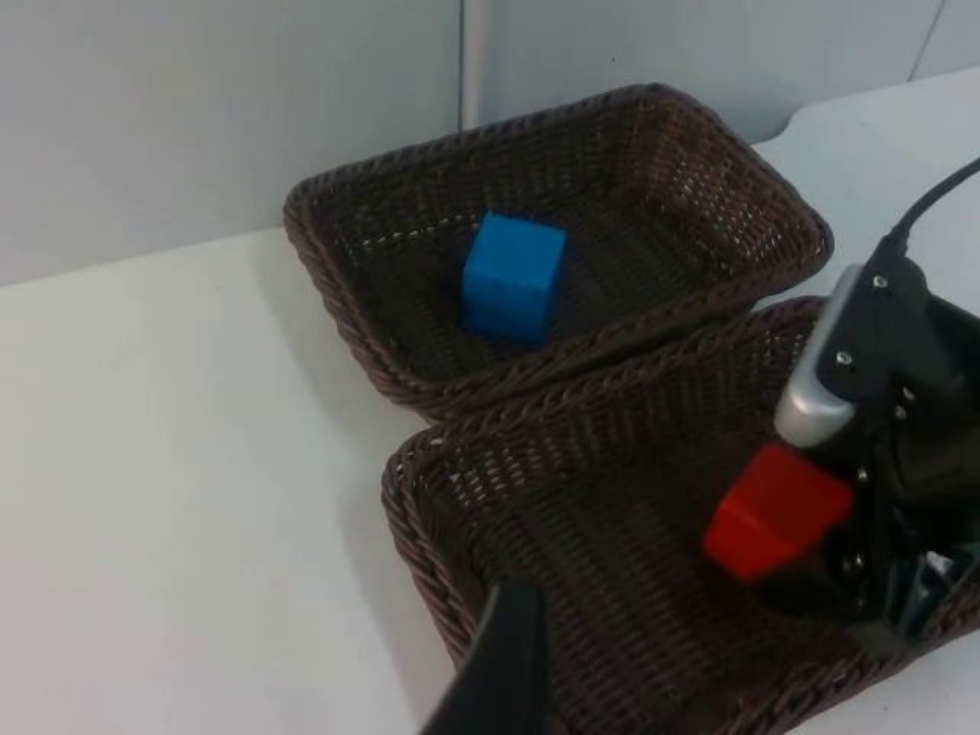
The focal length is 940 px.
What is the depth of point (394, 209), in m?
0.593
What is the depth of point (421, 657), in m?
0.458
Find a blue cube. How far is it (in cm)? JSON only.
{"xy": [515, 256], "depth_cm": 53.5}
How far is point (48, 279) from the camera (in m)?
0.601
